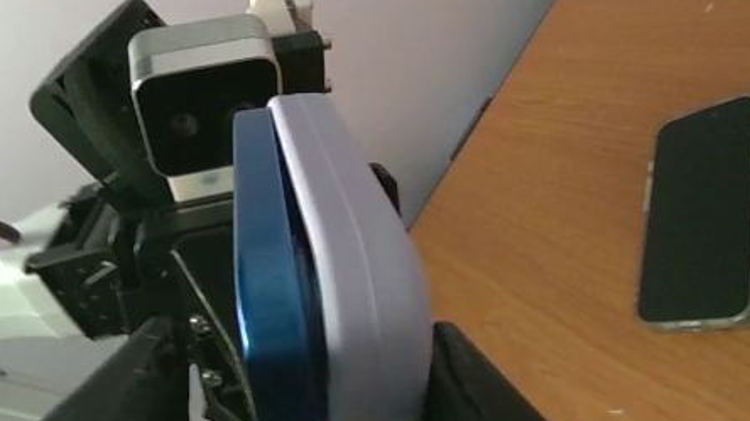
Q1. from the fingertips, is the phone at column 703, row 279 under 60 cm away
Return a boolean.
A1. True

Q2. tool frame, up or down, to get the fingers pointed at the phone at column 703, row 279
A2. Down

